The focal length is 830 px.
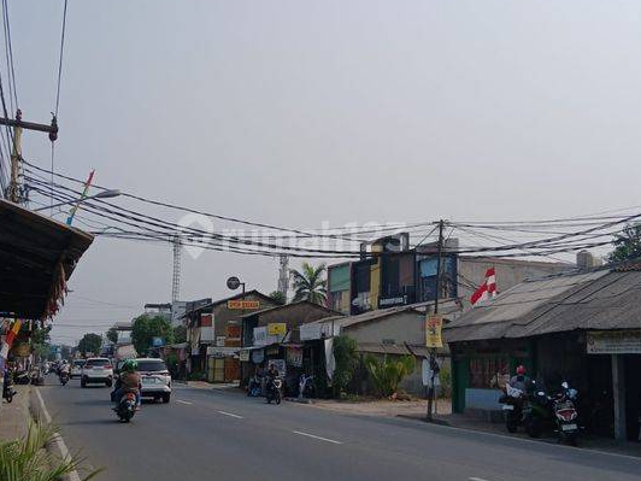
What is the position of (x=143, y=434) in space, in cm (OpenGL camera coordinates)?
(-399, -439, -1874)

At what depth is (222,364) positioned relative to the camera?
221ft

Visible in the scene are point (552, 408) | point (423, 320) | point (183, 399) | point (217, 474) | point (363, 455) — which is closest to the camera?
point (217, 474)

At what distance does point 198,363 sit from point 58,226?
70.5 metres

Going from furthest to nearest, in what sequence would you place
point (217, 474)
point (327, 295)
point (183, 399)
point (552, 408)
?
point (327, 295), point (183, 399), point (552, 408), point (217, 474)

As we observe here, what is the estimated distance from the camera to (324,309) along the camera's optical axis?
5713cm

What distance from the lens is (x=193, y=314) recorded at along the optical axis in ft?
254

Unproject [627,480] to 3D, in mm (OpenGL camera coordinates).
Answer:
(4615, -3612, -12734)

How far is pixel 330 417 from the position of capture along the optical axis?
26055 mm

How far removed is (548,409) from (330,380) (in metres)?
19.2

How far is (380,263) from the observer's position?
59913 millimetres

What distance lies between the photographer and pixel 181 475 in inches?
493

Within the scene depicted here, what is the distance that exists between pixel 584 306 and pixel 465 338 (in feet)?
17.2

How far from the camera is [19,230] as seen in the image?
737 centimetres

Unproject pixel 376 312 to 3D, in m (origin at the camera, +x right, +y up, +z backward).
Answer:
(2.95, -3.81, -44.02)

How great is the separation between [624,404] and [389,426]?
6157 millimetres

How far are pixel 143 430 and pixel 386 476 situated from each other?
8991 mm

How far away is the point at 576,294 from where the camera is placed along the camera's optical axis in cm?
2554

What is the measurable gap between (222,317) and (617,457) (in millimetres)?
58947

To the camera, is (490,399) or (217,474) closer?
(217,474)

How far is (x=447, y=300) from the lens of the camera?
4708 cm

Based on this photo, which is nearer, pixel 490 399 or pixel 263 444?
pixel 263 444

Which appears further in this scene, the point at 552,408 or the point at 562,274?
the point at 562,274
